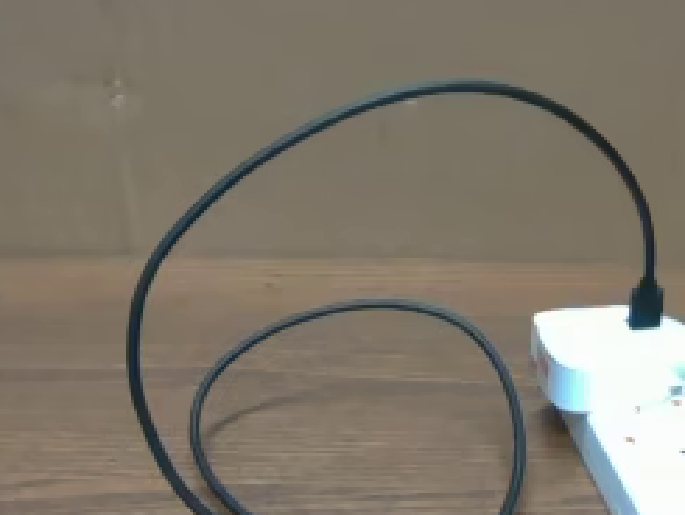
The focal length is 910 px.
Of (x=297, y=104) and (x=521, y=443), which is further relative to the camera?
(x=297, y=104)

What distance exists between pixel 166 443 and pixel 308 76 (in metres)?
0.264

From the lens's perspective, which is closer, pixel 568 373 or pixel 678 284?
pixel 568 373

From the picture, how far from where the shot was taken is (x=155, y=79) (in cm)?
59.5

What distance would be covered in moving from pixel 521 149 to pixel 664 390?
23.1 centimetres

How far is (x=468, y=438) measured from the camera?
436 millimetres

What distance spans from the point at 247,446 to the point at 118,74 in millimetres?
283

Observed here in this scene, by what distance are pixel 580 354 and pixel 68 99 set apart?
375 millimetres

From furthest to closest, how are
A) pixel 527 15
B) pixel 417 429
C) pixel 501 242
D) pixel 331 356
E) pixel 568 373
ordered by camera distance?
pixel 501 242 → pixel 527 15 → pixel 331 356 → pixel 417 429 → pixel 568 373

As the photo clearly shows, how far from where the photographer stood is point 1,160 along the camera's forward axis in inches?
24.56

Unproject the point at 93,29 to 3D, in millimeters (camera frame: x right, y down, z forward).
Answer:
(-157, -144, 584)

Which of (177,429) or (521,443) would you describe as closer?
(521,443)

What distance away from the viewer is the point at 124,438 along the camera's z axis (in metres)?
0.439

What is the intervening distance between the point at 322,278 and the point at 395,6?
0.586ft

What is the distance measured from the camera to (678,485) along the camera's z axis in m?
0.357

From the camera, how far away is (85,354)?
515mm

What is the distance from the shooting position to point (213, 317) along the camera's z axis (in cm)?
55.4

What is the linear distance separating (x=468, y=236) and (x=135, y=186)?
230mm

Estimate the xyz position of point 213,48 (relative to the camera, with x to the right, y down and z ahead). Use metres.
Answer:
(-0.081, -0.132, 0.585)

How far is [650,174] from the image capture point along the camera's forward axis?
0.598 meters

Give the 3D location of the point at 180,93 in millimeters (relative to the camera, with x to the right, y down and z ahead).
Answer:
(-105, -106, 597)

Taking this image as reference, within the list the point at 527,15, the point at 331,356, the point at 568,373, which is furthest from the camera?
the point at 527,15

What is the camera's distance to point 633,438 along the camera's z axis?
1.272 feet
